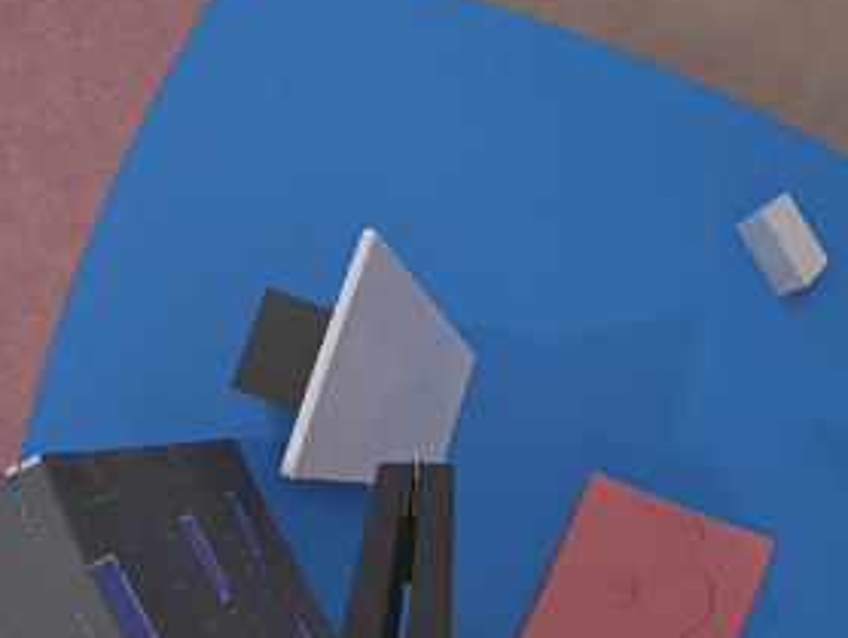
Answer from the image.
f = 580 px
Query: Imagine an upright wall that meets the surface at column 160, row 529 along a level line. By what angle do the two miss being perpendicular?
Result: 90°
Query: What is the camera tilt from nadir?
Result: 12°
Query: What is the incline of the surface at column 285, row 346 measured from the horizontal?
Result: 0°
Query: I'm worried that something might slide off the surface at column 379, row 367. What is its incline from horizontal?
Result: 67°
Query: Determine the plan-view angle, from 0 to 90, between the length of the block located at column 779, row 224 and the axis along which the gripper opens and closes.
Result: 57°
